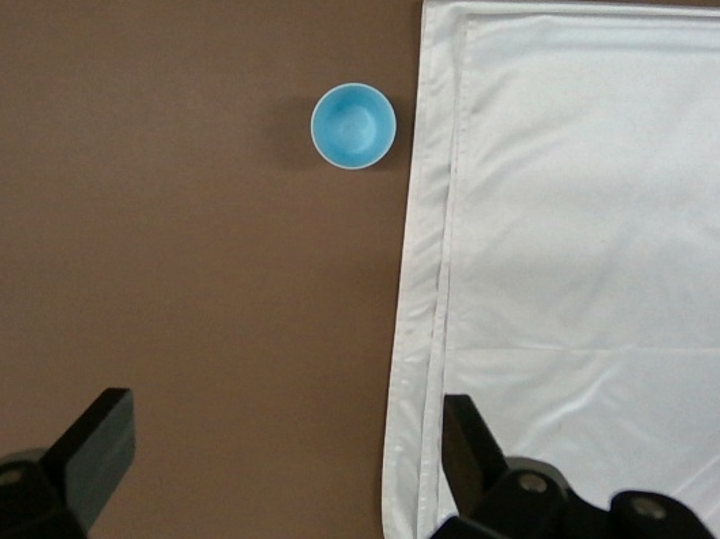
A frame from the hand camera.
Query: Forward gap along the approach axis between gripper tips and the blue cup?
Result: Approx. 398 mm.
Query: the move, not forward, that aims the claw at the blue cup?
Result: Right 41 mm and up 134 mm.
